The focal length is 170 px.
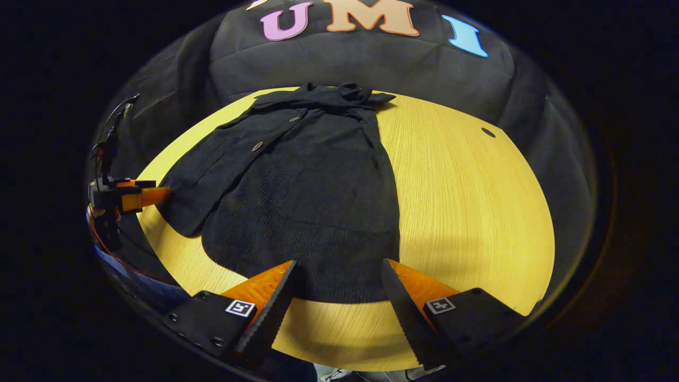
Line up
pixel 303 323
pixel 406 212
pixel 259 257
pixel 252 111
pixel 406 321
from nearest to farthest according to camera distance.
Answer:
pixel 406 321 → pixel 303 323 → pixel 259 257 → pixel 406 212 → pixel 252 111

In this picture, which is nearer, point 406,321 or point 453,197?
point 406,321

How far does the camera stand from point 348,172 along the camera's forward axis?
239mm

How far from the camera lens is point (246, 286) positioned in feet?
0.321

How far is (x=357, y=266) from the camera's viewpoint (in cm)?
16.4

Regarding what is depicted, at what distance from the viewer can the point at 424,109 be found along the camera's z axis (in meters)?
0.429

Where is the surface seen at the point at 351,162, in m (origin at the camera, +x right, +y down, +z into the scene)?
(0.025, -0.078, 0.253)

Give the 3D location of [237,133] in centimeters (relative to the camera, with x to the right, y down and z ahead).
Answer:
(-21.7, -18.8, 31.4)

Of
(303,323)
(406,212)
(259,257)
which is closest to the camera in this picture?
(303,323)

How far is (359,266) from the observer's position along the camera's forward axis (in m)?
0.164

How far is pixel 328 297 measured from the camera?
0.477 ft

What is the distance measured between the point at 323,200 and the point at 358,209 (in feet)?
0.147

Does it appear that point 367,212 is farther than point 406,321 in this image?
Yes

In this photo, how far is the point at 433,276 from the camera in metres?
0.156

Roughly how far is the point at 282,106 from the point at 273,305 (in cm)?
45.8

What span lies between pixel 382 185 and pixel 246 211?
0.591ft

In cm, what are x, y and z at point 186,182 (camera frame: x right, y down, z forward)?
(-28.2, -5.3, 23.7)

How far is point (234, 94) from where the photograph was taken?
543 millimetres

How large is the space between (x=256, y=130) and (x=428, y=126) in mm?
401

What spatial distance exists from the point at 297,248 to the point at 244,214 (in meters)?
0.085

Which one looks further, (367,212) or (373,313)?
(367,212)

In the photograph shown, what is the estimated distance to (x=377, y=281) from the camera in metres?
0.153

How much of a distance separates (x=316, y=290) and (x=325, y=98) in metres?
0.447
